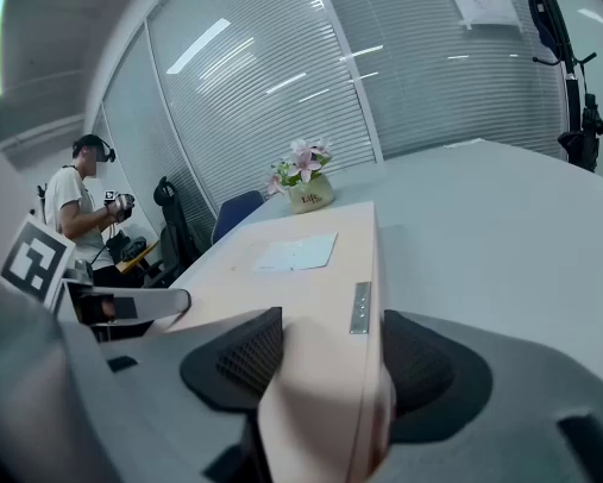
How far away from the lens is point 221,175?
3.302 ft

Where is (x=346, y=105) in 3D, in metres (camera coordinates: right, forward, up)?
(0.171, 0.594, 0.560)

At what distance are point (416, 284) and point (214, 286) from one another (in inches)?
7.70

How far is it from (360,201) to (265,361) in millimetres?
370

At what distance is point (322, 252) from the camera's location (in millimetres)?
141

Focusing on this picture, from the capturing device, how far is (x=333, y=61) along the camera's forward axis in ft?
1.643

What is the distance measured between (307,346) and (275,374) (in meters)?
0.024

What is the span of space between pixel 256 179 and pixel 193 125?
0.531 meters

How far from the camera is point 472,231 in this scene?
0.537ft

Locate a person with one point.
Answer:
[81, 211]

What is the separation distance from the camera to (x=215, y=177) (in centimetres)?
103.1

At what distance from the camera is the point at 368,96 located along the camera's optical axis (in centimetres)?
54.3

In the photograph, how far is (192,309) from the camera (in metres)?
0.152

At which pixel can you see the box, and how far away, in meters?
[307,270], 0.135 meters

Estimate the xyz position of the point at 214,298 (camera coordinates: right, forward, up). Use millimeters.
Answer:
(-77, 151, -50)

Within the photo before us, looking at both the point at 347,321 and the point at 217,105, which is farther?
the point at 217,105

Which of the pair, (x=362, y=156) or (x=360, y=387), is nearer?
(x=360, y=387)

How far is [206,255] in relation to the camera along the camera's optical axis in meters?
0.500

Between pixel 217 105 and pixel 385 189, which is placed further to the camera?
pixel 217 105
